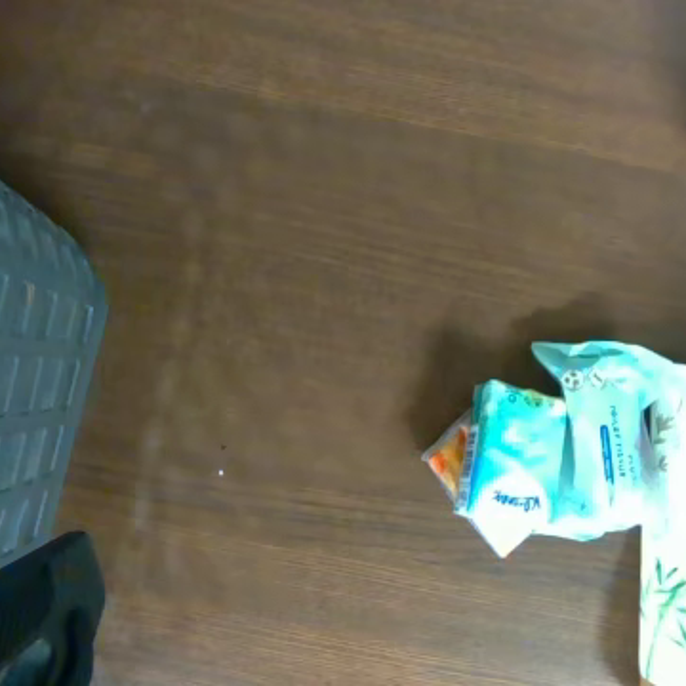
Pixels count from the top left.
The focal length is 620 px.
Q: If an object at the centre and the packet at pixel (606, 372) were listed from left to right, would the packet at pixel (606, 372) be listed after or before the centre object?
A: after
Q: If the packet at pixel (606, 372) must leave the photo by the nearest side, which way does it travel, right or left?
A: right
